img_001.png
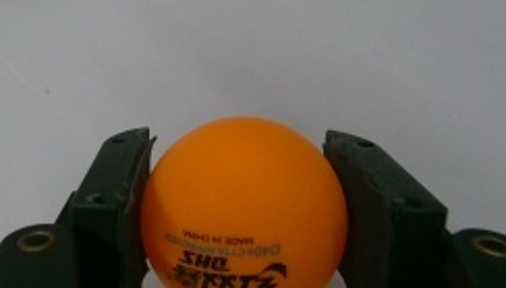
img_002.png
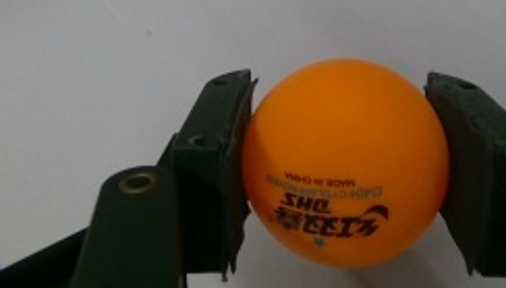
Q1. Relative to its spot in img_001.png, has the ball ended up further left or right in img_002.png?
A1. right

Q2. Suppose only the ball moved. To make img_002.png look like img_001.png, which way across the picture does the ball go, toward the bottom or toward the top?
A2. toward the bottom

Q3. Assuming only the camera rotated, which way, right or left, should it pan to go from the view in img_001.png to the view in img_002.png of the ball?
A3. left

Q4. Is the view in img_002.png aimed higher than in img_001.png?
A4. no

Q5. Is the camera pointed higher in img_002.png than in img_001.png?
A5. no

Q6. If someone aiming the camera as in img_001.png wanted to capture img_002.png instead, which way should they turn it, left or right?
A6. left

